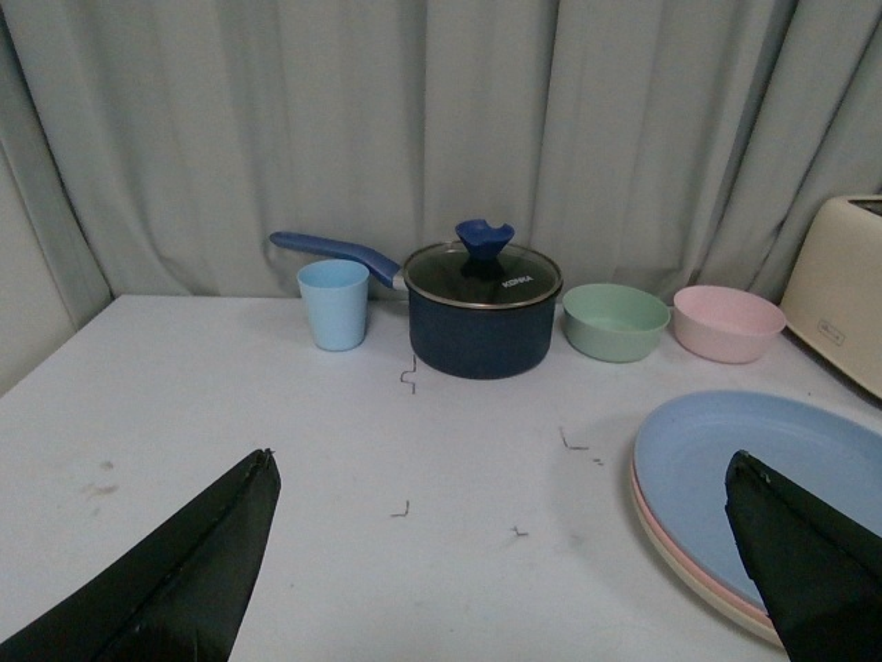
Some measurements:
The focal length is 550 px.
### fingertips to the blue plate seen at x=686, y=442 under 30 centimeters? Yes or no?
No.

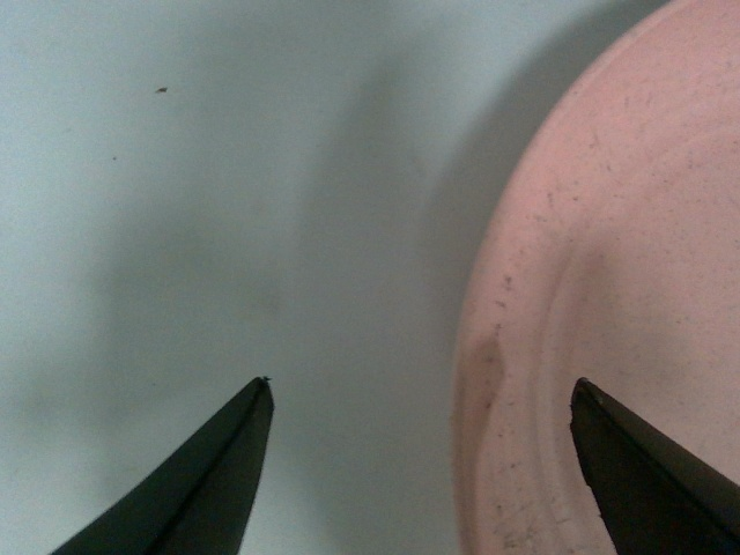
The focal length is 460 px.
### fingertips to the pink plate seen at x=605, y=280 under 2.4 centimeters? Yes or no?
No.

